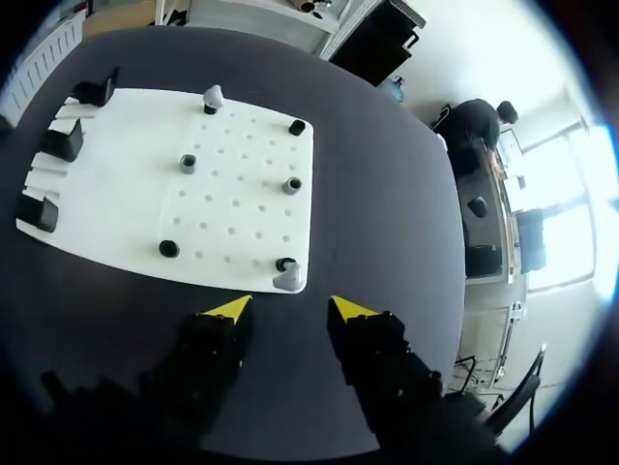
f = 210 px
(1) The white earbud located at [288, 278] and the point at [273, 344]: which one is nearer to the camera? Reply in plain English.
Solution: The white earbud located at [288, 278] is closer to the camera.
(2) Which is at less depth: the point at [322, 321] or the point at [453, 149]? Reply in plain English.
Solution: The point at [322, 321] is in front.
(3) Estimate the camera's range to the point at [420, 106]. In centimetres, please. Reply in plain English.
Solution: It's about 159 cm away.
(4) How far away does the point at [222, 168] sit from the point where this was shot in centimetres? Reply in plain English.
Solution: It's 14 cm away.
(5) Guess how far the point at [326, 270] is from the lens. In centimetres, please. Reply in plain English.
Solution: I'd say 17 cm.
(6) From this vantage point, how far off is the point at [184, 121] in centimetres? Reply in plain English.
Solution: Estimated at 13 cm.
